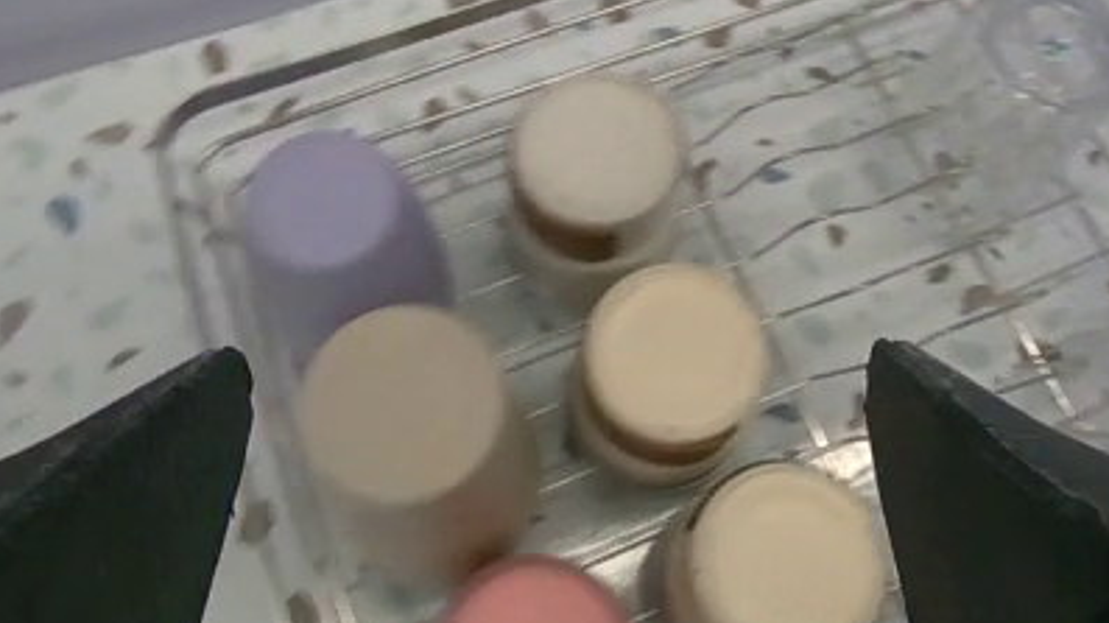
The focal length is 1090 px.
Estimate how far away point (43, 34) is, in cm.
52.3
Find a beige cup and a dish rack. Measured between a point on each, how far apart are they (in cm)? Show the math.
Beige cup: at (414, 437), depth ≈ 31.8 cm
Dish rack: at (780, 26), depth ≈ 57.5 cm
Gap across the image ≈ 21.3 cm
Depth gap = 57.5 - 31.8 = 25.7 cm
Total distance = √(gap across the image² + depth gap²) = √(21.3² + 25.7²) = 33.4 cm
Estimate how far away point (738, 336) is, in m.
0.38
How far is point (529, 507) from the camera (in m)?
0.42
